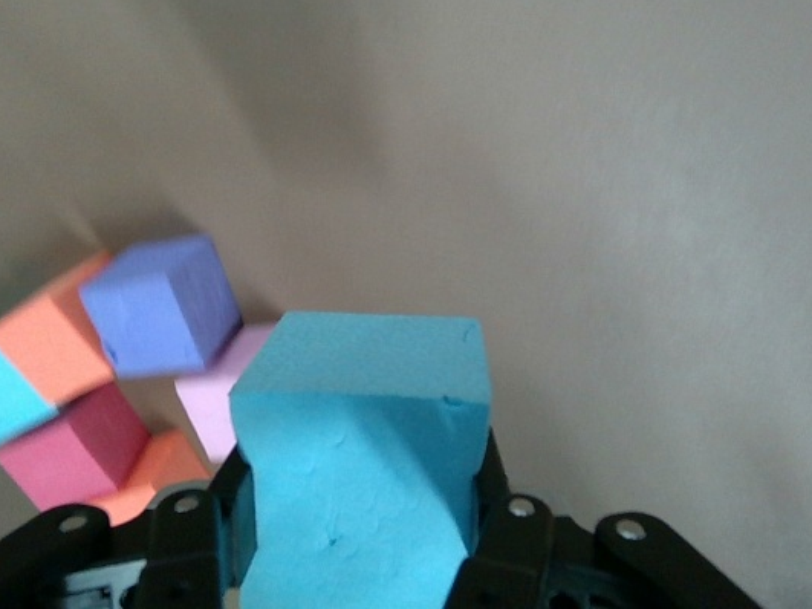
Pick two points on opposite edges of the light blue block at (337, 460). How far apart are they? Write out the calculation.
True span ≈ 5.2 cm
Opposite edges: (248, 460), (480, 460)
Span in the image = 480 − 248 = 232 px
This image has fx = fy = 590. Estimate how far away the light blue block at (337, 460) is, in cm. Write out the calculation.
Depth = focal length × true span ÷ span in the image = 590 × 5.2 ÷ 232 = 13.2 cm
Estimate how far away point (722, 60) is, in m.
0.296
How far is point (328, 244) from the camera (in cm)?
36.8
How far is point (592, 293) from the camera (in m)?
0.359
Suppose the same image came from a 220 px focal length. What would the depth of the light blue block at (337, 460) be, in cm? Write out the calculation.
Depth = focal length × true span ÷ span in the image = 220 × 5.2 ÷ 232 = 4.9 cm
